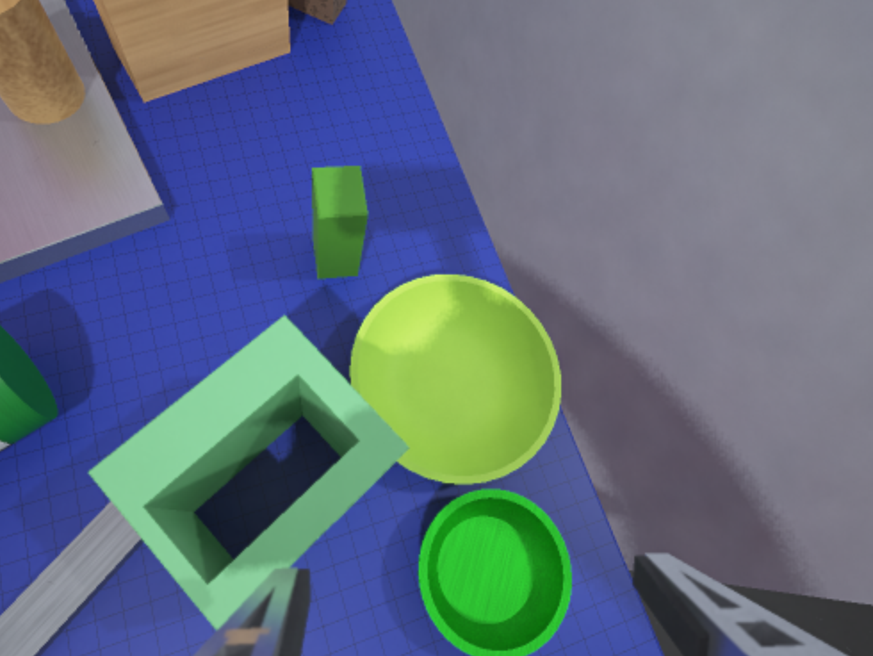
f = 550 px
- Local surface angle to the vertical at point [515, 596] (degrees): 89
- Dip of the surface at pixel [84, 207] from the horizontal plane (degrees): 0
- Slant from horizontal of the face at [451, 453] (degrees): 41
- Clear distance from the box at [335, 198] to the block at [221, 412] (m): 0.045
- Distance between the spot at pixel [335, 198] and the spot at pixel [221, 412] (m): 0.091
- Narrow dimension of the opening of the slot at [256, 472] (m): 0.028
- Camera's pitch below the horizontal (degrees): 67
